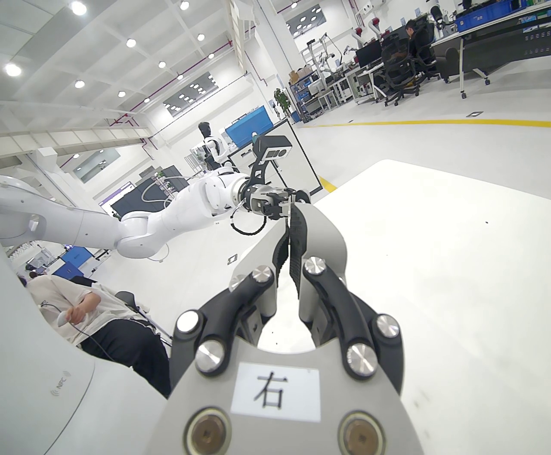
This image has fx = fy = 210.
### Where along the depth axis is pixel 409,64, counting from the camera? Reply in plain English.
In this image, the depth of pixel 409,64 is roughly 370 centimetres.

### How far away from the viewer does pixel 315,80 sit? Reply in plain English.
In this image, the depth of pixel 315,80 is roughly 605 centimetres.

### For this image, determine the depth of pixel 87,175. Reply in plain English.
Along the camera's viewing axis, pixel 87,175 is 590 centimetres out.

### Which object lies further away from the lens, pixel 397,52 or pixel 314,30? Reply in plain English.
Between pixel 314,30 and pixel 397,52, the one that lies farther from the camera is pixel 314,30.

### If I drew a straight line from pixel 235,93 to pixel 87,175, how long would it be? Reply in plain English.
distance from pixel 235,93 to pixel 87,175 is roughly 510 centimetres

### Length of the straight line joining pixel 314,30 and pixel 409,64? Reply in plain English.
Straight-line distance, pixel 314,30 to pixel 409,64: 377 centimetres.

